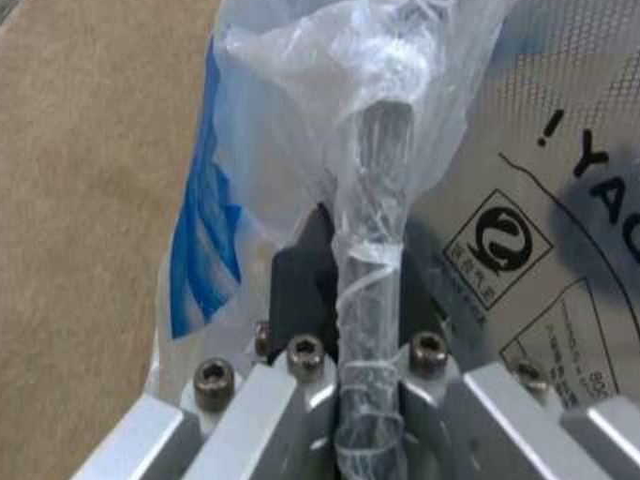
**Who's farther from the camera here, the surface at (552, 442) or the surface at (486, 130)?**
the surface at (486, 130)

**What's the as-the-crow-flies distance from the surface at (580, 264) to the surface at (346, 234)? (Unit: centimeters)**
20.3 centimetres

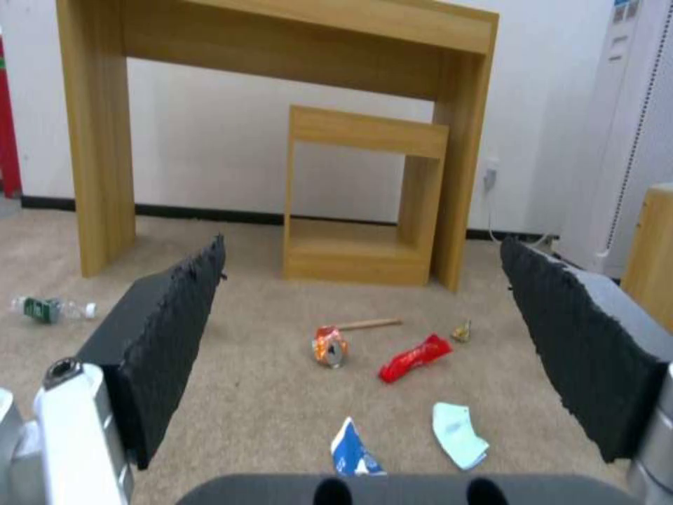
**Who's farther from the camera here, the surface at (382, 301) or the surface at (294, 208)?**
the surface at (294, 208)

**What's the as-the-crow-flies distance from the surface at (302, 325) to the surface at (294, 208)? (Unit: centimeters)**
87.3 centimetres

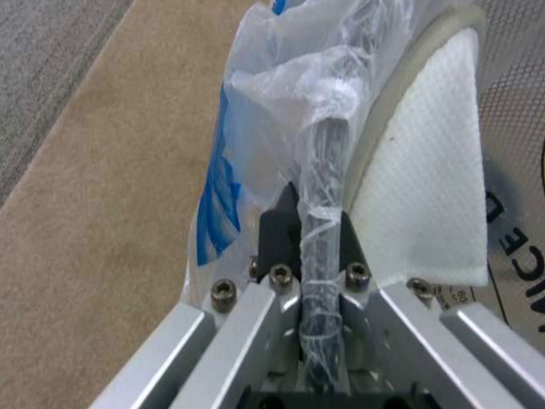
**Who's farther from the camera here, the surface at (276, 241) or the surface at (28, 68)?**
the surface at (28, 68)

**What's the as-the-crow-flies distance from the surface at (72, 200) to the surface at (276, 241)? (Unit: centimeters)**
42.6 centimetres

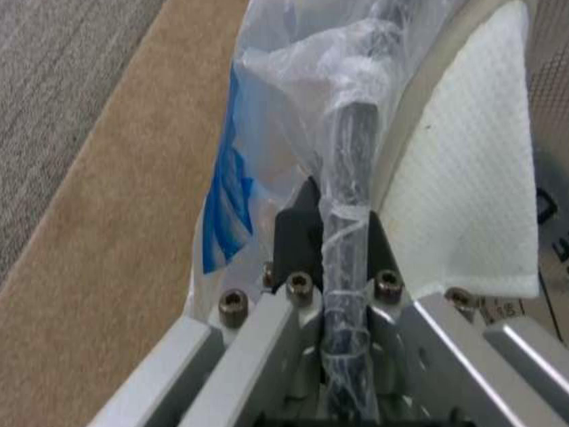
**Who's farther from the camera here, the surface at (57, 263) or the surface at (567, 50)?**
the surface at (57, 263)

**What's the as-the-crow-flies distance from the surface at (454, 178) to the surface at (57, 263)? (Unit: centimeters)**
41.7 centimetres

